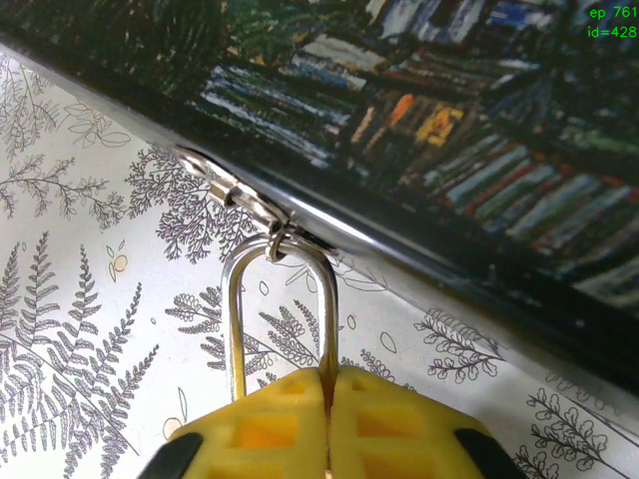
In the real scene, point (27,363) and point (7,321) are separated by 28 mm, point to point.
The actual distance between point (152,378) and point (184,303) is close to 30 mm.
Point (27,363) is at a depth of 168 mm.
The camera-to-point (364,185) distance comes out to 51 mm.
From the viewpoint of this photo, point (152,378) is 144 mm away.
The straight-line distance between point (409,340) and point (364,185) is 78 mm.
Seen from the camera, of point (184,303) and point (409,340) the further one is point (184,303).
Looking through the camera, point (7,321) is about 181 mm away.
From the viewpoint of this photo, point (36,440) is 154 mm away.
